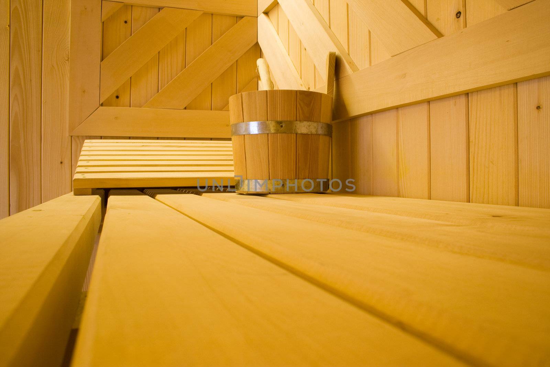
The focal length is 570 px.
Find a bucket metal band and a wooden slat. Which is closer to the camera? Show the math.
Bucket metal band: pixel (282, 128), depth ≈ 132.6 cm
Wooden slat: pixel (152, 179), depth ≈ 151.5 cm
Compare the depths: 132.6 < 151.5
Answer: bucket metal band
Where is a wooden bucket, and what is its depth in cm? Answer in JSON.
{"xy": [281, 140], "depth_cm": 132.8}
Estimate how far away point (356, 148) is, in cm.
147.8
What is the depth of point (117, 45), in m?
2.19
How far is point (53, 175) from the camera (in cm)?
210.2
